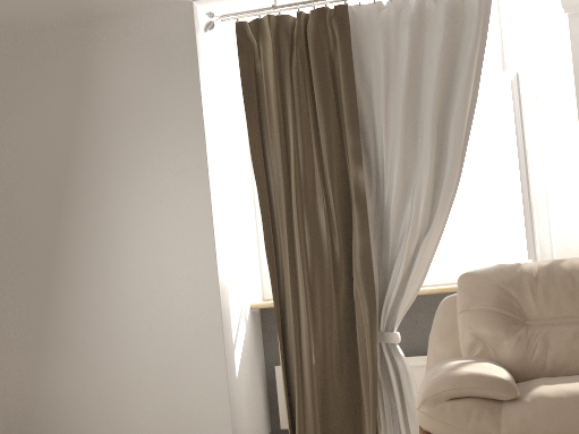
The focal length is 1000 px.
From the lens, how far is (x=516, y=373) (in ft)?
12.8

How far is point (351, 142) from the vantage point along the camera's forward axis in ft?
15.9

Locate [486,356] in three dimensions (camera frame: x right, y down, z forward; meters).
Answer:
(0.76, 0.54, 3.96)

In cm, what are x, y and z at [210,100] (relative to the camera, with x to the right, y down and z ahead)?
(-40, -58, 505)

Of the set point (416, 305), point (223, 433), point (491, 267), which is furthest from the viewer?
point (416, 305)

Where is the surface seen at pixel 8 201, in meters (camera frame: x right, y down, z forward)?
(-1.43, -0.08, 5.04)

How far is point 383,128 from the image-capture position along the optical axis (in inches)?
193

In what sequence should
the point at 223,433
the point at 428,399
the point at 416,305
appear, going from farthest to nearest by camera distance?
the point at 416,305, the point at 223,433, the point at 428,399

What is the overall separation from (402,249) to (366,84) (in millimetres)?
815

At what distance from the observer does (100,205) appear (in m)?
4.95

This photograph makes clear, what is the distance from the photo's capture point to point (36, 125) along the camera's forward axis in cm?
503

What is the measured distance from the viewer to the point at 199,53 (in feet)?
16.2

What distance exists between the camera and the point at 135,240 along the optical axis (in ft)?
16.1

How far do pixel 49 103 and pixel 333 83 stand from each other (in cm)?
142

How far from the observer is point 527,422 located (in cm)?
338

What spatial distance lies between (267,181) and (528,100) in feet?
5.23

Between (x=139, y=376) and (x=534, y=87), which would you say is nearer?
(x=139, y=376)

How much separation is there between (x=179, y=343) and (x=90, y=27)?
1637 millimetres

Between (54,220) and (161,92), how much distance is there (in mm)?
839

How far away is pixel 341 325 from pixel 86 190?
4.68 ft

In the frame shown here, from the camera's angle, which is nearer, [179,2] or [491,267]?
[491,267]

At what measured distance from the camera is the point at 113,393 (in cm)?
490
